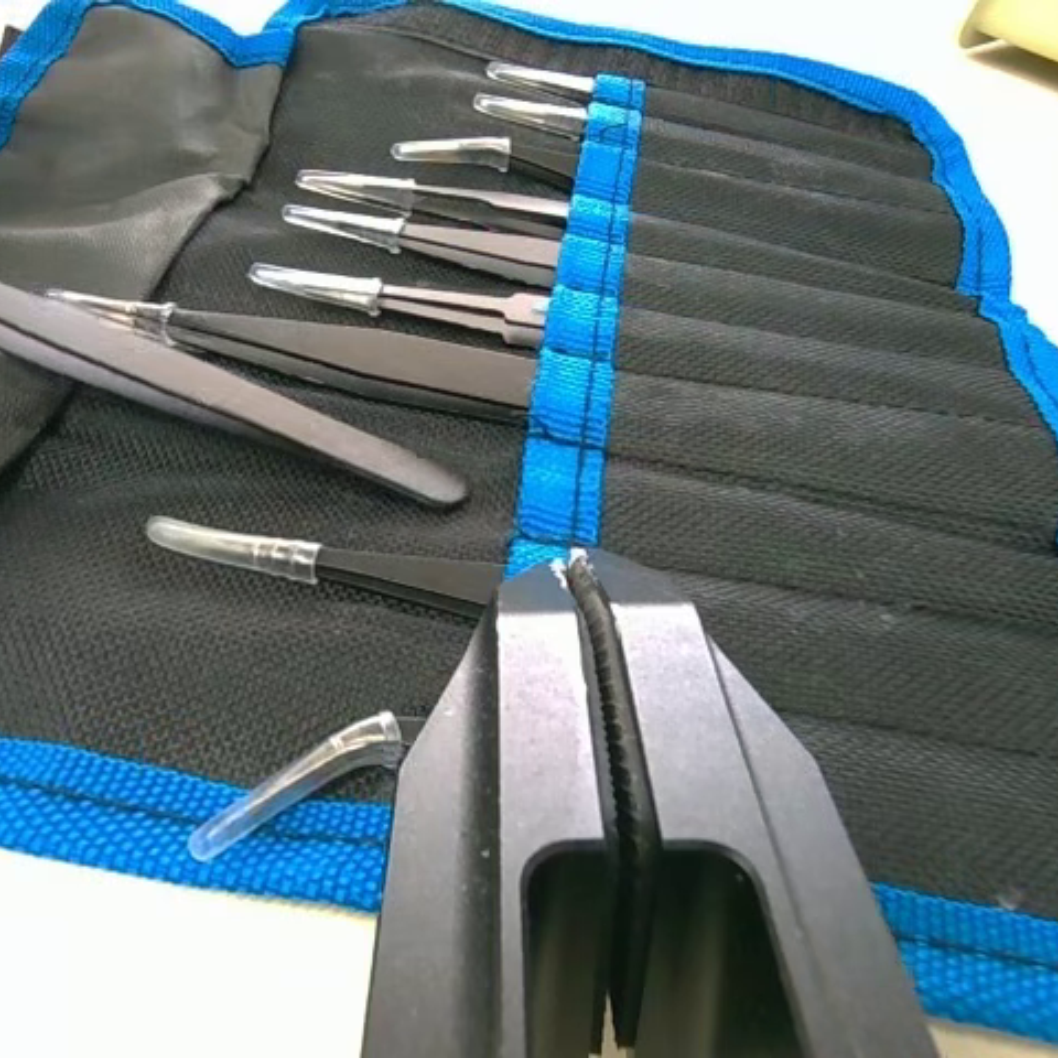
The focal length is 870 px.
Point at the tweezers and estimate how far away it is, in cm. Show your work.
Location: (382, 364)
Opposite edges: (88, 309), (530, 392)
Size in pixels = sqrt((530 - 88)**2 + (392 - 309)**2) = 450 px
True size ~ 8.1 cm
Distance = focal length * true size / size in pixels = 870 * 8.1 / 450 = 15.7 cm
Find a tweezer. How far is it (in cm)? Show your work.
Location: (514, 318)
Opposite edges: (253, 281), (543, 322)
Size in pixels = sqrt((543 - 253)**2 + (322 - 281)**2) = 293 px
True size ~ 5.7 cm
Distance = focal length * true size / size in pixels = 870 * 5.7 / 293 = 16.9 cm
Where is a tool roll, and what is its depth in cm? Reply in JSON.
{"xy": [799, 408], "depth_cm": 15.3}
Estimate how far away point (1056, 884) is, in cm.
10.2
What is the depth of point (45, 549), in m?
0.126
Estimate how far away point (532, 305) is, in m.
0.166
